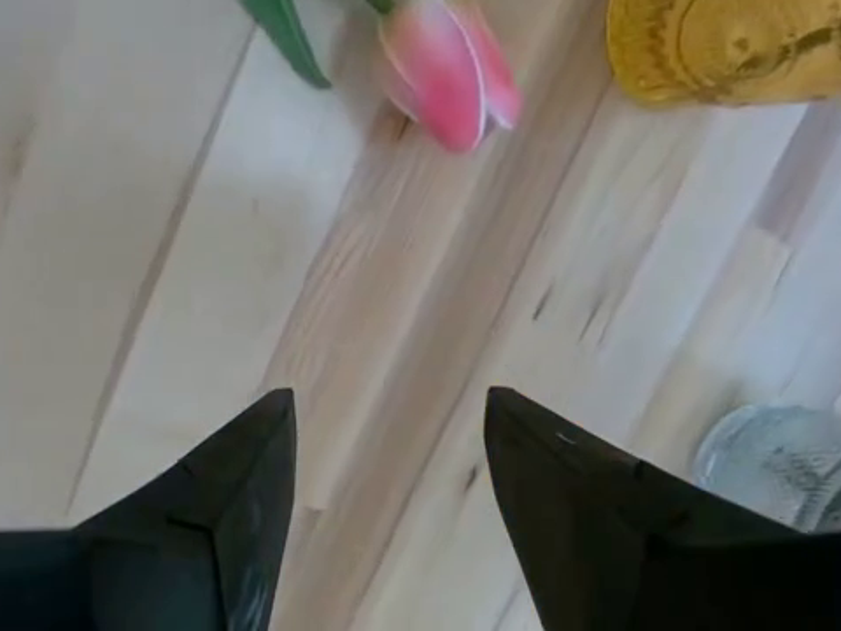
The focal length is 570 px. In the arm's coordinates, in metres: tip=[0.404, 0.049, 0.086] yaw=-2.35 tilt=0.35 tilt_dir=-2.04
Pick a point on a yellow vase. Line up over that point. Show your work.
Yellow vase: pixel (699, 51)
Spot straight below the gripper: (284, 313)
Offset right in the picture: about 0.122 m
Offset up in the picture: about 0.081 m
Picture right, in the arm's axes = (cos(yaw), sin(yaw)) = (cos(-2.35), sin(-2.35)) = (-0.703, -0.711)
Picture up, in the arm's axes = (-sin(yaw), cos(yaw)) = (0.711, -0.703)
Move = offset right * picture right + offset up * picture up = 0.122 * (-0.703, -0.711) + 0.081 * (0.711, -0.703) = (-0.028, -0.144) m
Goal = tip + move = (0.404, 0.049) + (-0.028, -0.144) = (0.376, -0.095) m
Distance to move = sqrt((-0.028)^2 + (-0.144)^2) = 0.147 m
Lined up before the move (within 0.02 m)? 0.147 >= 0.02, so no
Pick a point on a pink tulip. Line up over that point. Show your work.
Pink tulip: pixel (445, 76)
Spot straight below the gripper: (284, 313)
Offset right in the picture: about 0.035 m
Offset up in the picture: about 0.070 m
Picture right, in the arm's axes = (cos(yaw), sin(yaw)) = (cos(-2.35), sin(-2.35)) = (-0.703, -0.711)
Picture up, in the arm's axes = (-sin(yaw), cos(yaw)) = (0.711, -0.703)
Move = offset right * picture right + offset up * picture up = 0.035 * (-0.703, -0.711) + 0.070 * (0.711, -0.703) = (0.025, -0.074) m
Goal = tip + move = (0.404, 0.049) + (0.025, -0.074) = (0.429, -0.025) m
Distance to move = sqrt(0.025^2 + (-0.074)^2) = 0.078 m
Lined up before the move (within 0.02 m)? 0.078 >= 0.02, so no
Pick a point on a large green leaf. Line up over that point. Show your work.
Large green leaf: pixel (289, 37)
Spot straight below the gripper: (284, 313)
Offset right in the picture: about 0.003 m
Offset up in the picture: about 0.083 m
Picture right, in the arm's axes = (cos(yaw), sin(yaw)) = (cos(-2.35), sin(-2.35)) = (-0.703, -0.711)
Picture up, in the arm's axes = (-sin(yaw), cos(yaw)) = (0.711, -0.703)
Move = offset right * picture right + offset up * picture up = 0.003 * (-0.703, -0.711) + 0.083 * (0.711, -0.703) = (0.057, -0.060) m
Goal = tip + move = (0.404, 0.049) + (0.057, -0.060) = (0.461, -0.011) m
Distance to move = sqrt(0.057^2 + (-0.060)^2) = 0.083 m
Lined up before the move (within 0.02 m)? 0.083 >= 0.02, so no
